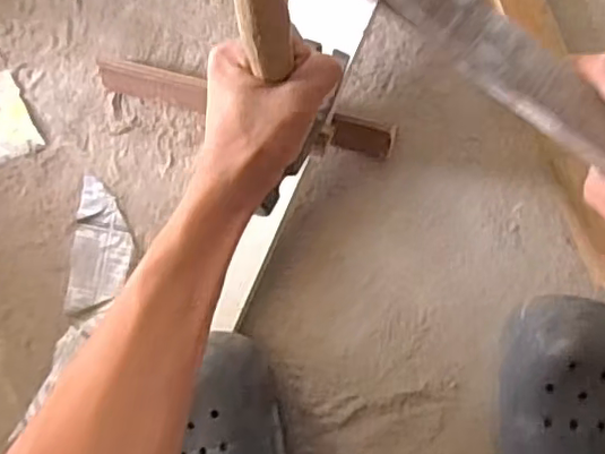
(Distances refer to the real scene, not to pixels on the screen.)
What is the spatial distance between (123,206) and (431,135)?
11.52 inches

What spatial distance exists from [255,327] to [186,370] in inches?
8.36

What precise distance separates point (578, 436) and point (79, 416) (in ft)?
1.079

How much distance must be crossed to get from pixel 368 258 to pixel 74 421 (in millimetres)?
276

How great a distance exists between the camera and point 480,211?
0.526m

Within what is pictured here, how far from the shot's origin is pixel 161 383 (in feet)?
1.204

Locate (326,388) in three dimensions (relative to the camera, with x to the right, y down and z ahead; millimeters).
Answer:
(25, 134, 589)

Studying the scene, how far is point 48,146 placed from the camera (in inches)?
24.98

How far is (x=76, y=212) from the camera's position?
0.636 m

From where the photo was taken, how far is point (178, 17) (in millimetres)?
583

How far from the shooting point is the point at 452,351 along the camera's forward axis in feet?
1.807

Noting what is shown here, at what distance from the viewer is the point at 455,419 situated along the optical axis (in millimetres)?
558

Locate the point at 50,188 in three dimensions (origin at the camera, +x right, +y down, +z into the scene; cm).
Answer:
(-23.2, -4.2, 64.4)

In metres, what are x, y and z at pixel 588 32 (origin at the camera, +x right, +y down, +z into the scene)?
(0.234, -0.158, 0.477)

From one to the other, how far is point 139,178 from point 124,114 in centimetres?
6.0

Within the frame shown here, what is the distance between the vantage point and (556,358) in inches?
17.95

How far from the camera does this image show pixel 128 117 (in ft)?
1.997
